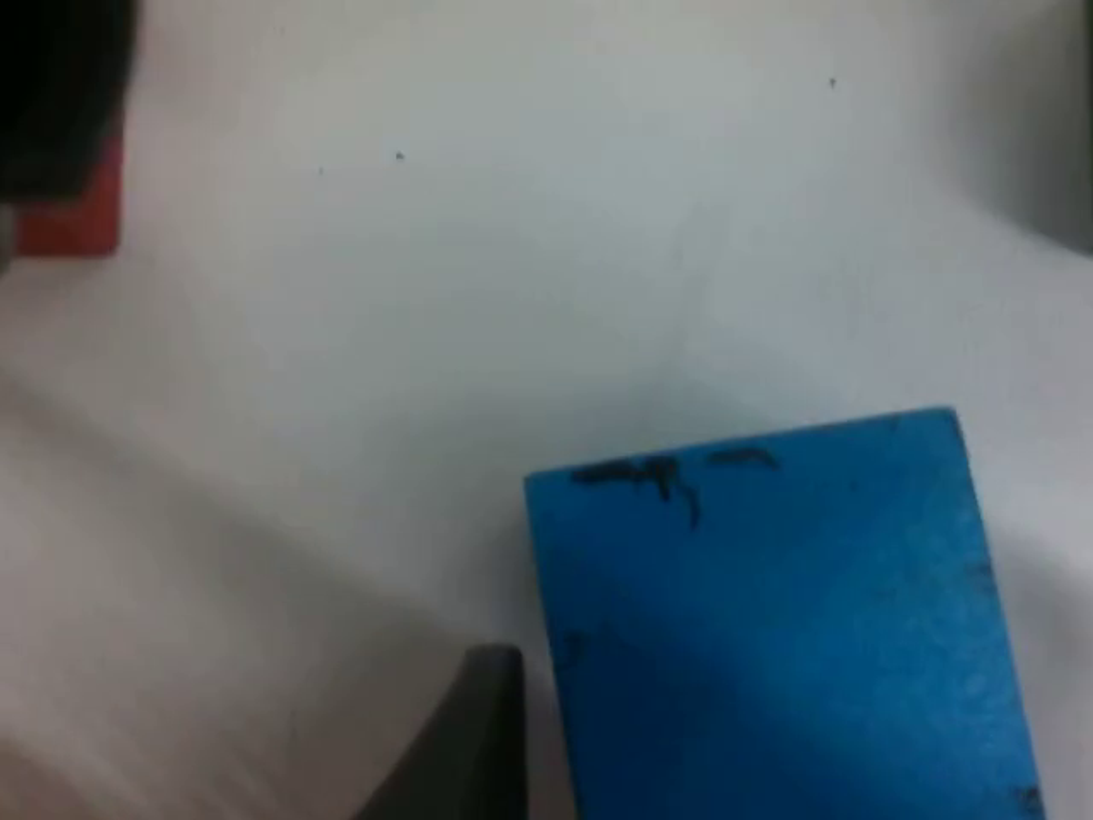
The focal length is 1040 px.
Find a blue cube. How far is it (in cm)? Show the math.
Location: (779, 614)
Endpoints: (555, 681), (1000, 611)
Apparent size = √((1000 − 555)² + (681 − 611)²) = 450 px
Physical size ≈ 4.8 cm
Depth = focal length × physical size ÷ apparent size = 1040 × 4.8 ÷ 450 = 11.1 cm
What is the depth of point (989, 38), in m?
0.170
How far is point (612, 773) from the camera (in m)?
0.111
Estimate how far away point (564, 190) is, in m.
0.170
